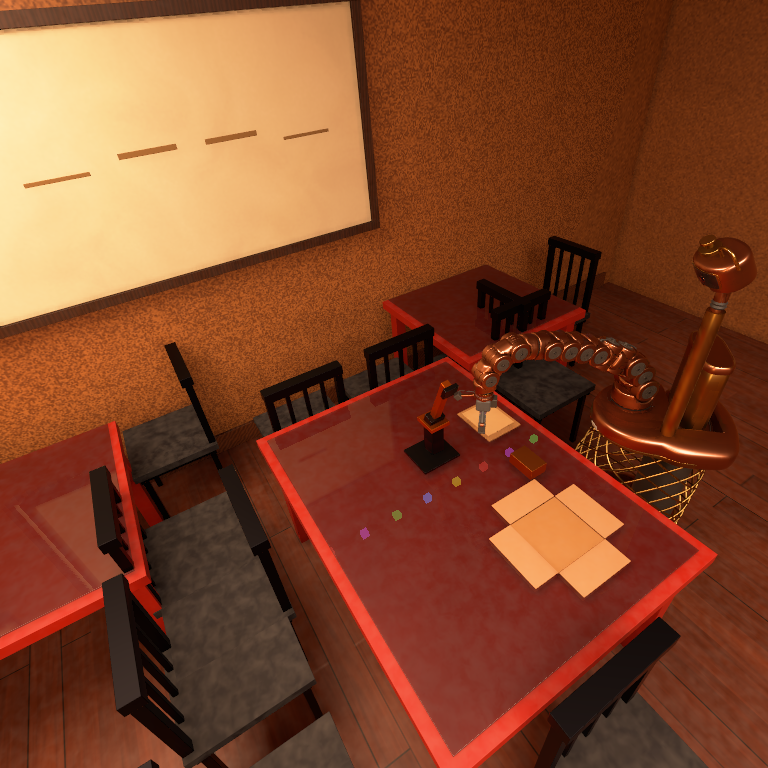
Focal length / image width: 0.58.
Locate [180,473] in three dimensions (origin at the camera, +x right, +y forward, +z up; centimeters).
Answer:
(-131.8, 300.3, -57.9)

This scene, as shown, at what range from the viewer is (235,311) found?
8.870 ft

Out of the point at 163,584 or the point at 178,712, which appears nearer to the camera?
the point at 178,712

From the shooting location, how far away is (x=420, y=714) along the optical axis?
124.1 cm

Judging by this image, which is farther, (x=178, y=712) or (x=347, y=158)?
(x=347, y=158)

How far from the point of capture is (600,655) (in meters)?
1.317

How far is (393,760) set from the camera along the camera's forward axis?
68.63 inches

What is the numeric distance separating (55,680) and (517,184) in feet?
12.759

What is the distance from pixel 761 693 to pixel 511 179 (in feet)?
10.159

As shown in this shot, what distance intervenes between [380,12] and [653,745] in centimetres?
317.7

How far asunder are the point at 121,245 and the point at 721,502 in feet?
10.935

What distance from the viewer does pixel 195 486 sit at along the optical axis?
290.4 centimetres

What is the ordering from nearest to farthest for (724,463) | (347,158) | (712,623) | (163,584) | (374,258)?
(724,463), (163,584), (712,623), (347,158), (374,258)

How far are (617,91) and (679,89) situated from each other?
475mm

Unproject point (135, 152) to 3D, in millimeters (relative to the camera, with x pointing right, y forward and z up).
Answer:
(-1090, 2034, 1015)

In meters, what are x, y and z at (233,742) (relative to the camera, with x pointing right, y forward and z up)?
(-0.594, 1.830, -1.414)

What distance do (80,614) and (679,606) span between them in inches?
95.71

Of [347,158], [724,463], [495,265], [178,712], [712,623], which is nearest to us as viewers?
[178,712]

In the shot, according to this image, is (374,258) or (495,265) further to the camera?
(495,265)

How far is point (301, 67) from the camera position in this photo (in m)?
2.209

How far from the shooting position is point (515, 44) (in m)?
2.793

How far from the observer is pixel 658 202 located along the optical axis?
386.7cm

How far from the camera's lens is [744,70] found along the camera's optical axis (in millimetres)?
3069
